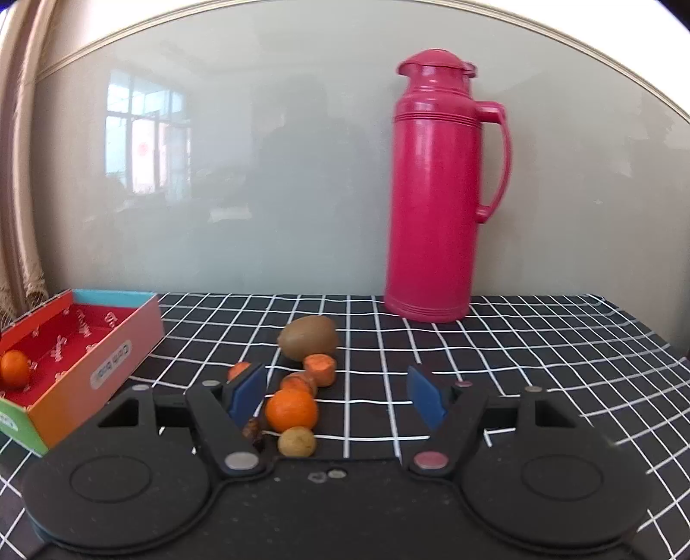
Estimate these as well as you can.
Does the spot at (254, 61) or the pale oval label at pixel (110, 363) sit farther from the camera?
The more distant is the spot at (254, 61).
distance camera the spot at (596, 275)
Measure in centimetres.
Looks like 52.7cm.
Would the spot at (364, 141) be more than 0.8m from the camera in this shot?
No.
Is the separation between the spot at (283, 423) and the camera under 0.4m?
Yes.
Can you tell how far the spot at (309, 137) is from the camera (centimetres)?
Around 46.9cm.
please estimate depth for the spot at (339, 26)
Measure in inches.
That's 15.6in.
